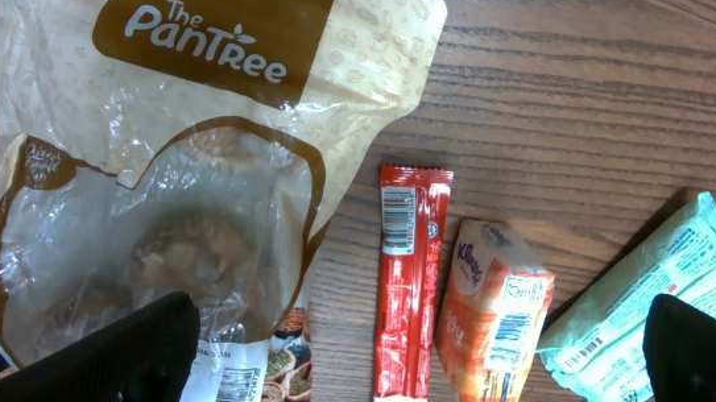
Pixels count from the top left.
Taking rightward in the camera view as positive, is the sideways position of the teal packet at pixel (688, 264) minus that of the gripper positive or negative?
Positive
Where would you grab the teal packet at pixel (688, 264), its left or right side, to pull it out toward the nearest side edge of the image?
Right
